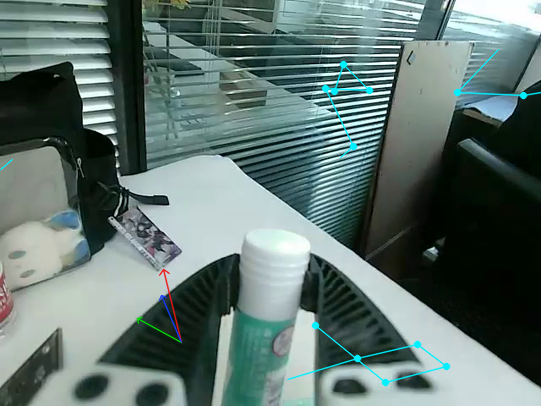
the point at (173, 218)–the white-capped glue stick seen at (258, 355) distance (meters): 0.503
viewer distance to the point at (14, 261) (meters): 0.423
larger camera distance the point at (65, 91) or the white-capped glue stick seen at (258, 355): point at (65, 91)
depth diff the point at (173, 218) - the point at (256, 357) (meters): 0.476
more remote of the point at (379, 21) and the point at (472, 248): point at (379, 21)
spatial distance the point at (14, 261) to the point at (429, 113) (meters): 1.127
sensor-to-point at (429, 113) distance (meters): 1.183
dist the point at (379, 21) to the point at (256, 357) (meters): 1.018
